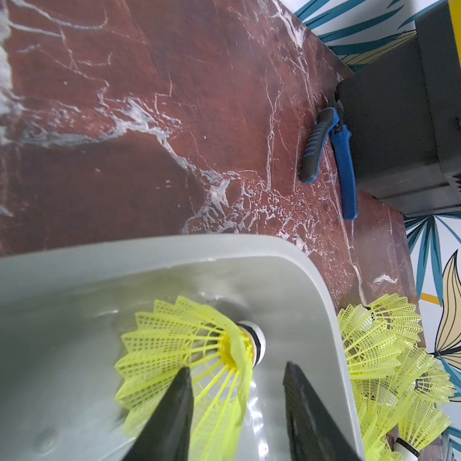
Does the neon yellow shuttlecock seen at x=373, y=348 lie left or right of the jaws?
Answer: right
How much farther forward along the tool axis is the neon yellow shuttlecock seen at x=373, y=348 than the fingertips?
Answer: about 92 millimeters
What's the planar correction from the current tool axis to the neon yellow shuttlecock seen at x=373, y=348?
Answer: right 116 millimeters / down 97 millimeters
